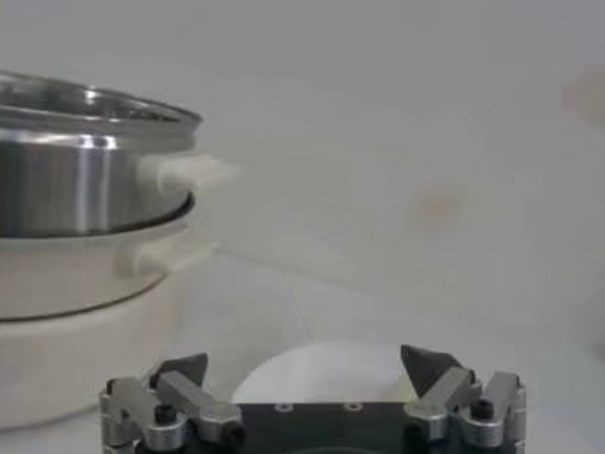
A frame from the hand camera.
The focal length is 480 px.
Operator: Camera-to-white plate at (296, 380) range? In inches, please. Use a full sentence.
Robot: Relative to the camera, the white plate at (296, 380) sits at a depth of 17.0 inches.
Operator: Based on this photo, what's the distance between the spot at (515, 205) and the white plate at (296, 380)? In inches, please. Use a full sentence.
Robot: distance from the spot at (515, 205) to the white plate at (296, 380) is roughly 14.6 inches
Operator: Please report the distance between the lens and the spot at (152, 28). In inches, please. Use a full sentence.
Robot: Relative to the camera, the spot at (152, 28) sits at a depth of 27.1 inches.
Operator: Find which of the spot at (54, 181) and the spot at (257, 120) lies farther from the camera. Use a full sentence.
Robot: Of the pair the spot at (54, 181) and the spot at (257, 120), the one farther out is the spot at (257, 120).
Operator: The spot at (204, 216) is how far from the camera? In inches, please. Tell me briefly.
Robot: The spot at (204, 216) sits 27.7 inches from the camera.
